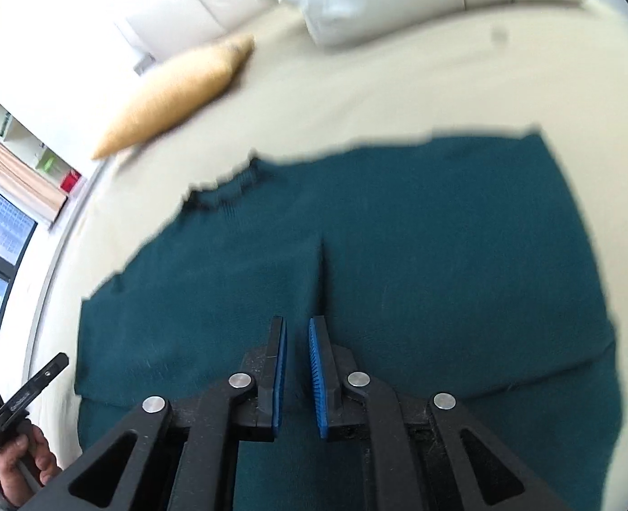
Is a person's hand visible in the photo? Yes, at the left edge.
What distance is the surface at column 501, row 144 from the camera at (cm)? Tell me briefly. It's about 15.8 cm away.
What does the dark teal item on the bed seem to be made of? Soft knit fabric.
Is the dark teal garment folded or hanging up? Folded, lying flat.
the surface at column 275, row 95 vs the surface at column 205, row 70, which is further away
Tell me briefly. That's the surface at column 205, row 70.
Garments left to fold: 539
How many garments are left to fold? There are 539 garments left to fold.
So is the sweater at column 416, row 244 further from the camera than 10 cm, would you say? yes
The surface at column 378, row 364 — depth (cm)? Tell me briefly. Close to 12.9 cm.
